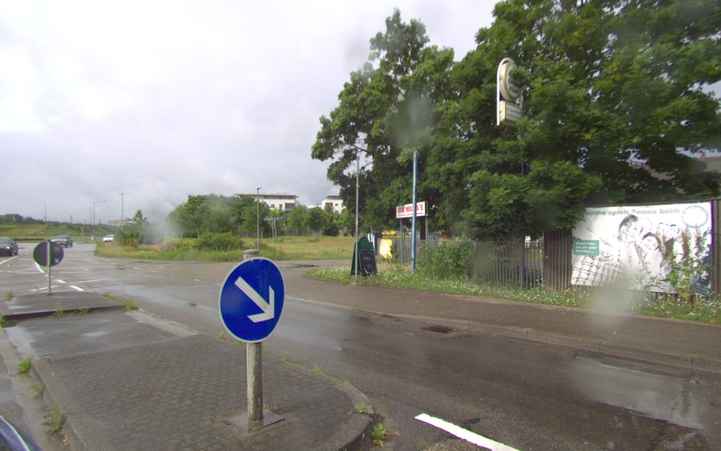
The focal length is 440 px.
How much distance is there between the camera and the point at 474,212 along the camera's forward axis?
10.8 metres

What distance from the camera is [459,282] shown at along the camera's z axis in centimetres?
1219

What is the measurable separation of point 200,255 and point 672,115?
30.1 m

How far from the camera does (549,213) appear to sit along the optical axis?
9.13 m

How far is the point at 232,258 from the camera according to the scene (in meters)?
31.6

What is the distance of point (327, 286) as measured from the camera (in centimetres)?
1238

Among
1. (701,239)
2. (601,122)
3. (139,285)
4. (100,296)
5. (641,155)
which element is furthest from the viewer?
(139,285)

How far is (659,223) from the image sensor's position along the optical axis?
27.3ft

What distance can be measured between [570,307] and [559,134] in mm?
3604

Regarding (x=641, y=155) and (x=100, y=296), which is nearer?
(x=100, y=296)

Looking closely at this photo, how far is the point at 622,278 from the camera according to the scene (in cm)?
881

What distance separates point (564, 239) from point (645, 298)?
2.23m

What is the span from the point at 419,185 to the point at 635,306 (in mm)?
10038

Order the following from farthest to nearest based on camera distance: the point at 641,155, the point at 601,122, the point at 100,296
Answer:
the point at 641,155, the point at 100,296, the point at 601,122

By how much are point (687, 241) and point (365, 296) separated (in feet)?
22.0

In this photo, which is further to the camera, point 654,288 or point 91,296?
point 91,296

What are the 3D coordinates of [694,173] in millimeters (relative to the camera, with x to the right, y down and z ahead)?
(7471, -1122, 9562)

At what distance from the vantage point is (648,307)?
7.44m

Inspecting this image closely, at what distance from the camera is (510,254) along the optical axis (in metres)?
11.3

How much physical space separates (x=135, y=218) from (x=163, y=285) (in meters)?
64.5

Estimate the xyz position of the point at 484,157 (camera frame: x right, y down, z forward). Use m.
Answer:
(3.04, -1.62, 10.59)

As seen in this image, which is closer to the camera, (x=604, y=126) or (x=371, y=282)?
(x=604, y=126)

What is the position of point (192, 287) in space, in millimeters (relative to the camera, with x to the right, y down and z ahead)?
(-5142, 1856, 13497)
